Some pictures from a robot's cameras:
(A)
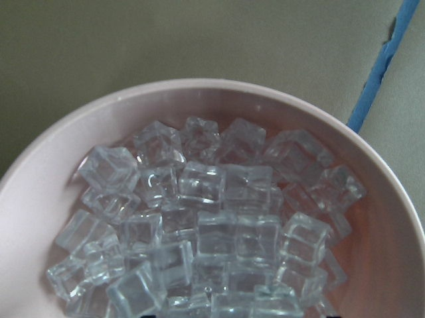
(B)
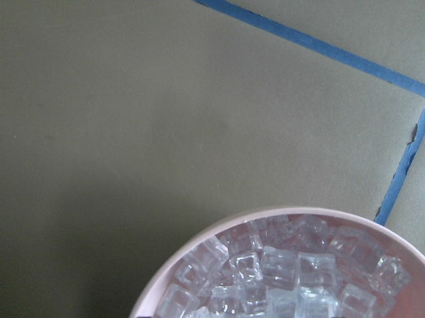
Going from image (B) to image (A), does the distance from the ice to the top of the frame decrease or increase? decrease
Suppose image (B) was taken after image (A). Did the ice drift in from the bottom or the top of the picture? the top
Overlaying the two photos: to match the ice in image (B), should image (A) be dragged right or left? right
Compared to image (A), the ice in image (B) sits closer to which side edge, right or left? right
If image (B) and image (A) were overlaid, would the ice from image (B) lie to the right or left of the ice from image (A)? right
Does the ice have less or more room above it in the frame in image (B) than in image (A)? more
